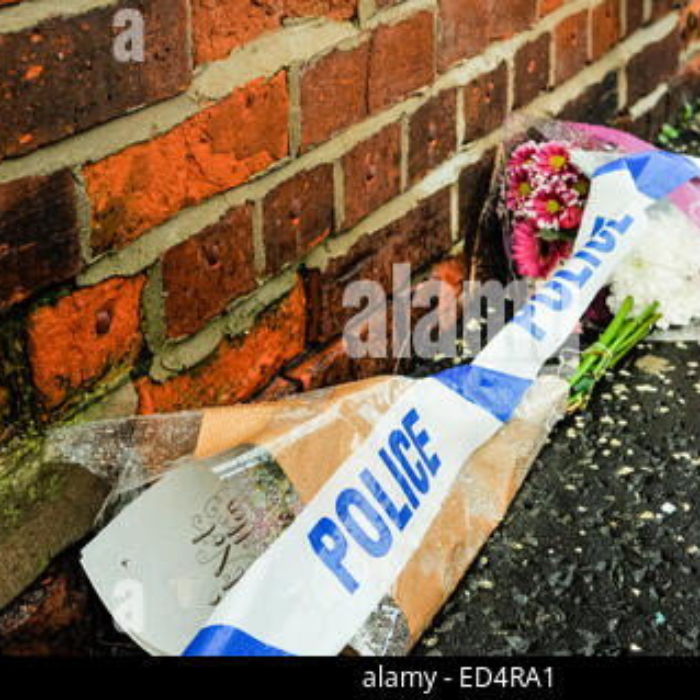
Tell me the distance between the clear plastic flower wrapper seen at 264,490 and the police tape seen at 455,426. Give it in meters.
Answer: 0.18 metres
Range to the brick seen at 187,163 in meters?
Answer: 1.16 metres
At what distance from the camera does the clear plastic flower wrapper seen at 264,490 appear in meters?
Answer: 1.19 metres
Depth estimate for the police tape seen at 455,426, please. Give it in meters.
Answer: 1.31 metres
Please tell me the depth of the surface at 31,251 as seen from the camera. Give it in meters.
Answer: 1.06 metres
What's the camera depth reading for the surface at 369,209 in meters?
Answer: 1.37 metres
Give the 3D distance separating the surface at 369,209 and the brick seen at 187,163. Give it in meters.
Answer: 0.24 metres
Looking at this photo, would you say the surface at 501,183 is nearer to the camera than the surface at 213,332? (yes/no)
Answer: no
